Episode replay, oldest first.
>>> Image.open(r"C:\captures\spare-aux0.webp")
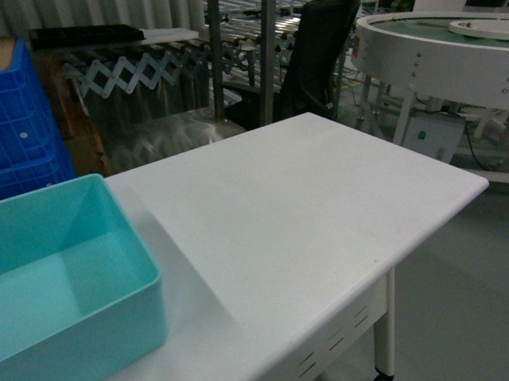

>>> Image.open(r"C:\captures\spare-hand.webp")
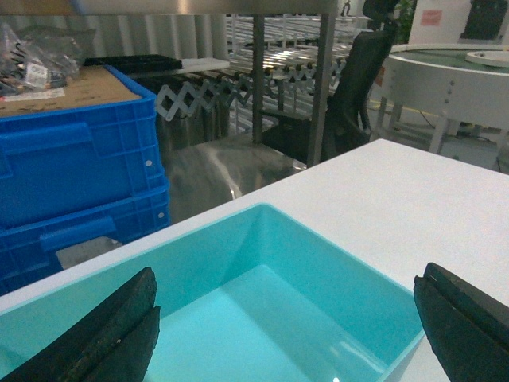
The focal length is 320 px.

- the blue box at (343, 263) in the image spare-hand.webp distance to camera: 33.9 centimeters.
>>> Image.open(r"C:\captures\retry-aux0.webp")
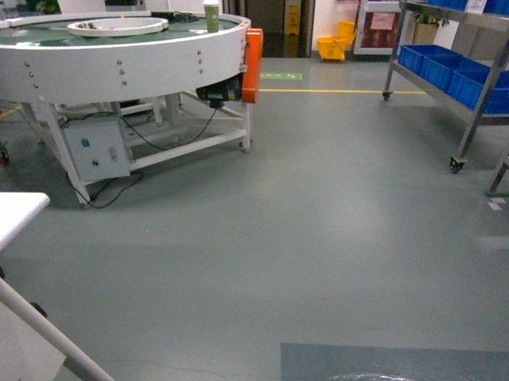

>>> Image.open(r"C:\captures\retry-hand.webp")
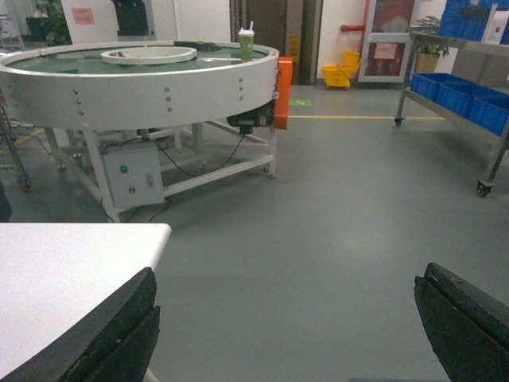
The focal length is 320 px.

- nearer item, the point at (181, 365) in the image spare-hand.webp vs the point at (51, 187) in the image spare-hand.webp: The point at (181, 365) in the image spare-hand.webp.
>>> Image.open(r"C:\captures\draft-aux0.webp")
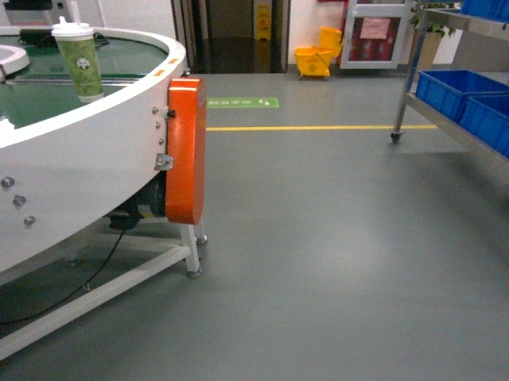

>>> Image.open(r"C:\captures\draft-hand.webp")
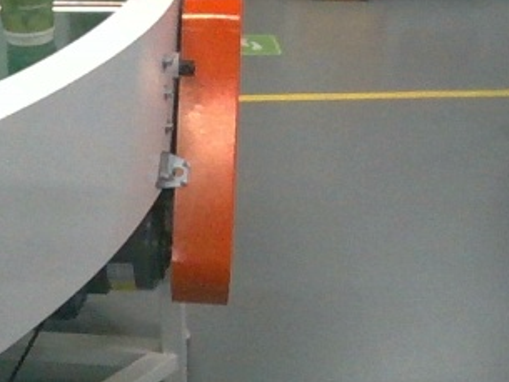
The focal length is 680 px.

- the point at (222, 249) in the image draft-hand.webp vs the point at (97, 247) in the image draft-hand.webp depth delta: 16.9 centimeters.
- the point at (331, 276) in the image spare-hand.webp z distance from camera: 36.0 centimeters.
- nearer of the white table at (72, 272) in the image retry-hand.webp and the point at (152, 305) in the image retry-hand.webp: The point at (152, 305) in the image retry-hand.webp.
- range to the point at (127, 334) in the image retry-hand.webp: 8.1 centimeters.
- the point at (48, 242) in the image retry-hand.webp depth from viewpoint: 52.3 centimeters.
